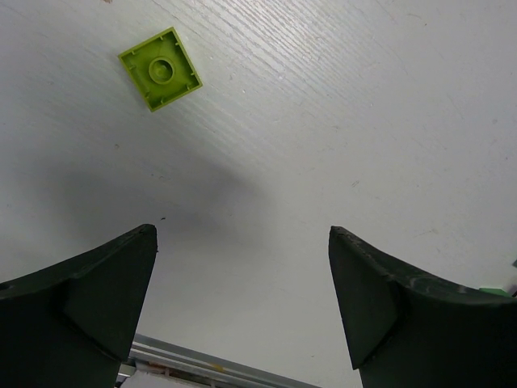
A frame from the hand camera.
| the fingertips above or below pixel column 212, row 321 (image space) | above |
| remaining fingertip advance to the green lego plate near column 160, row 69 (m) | 0.078 |
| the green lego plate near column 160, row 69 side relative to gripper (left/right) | left |
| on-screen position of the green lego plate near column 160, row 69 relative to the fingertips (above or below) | above |
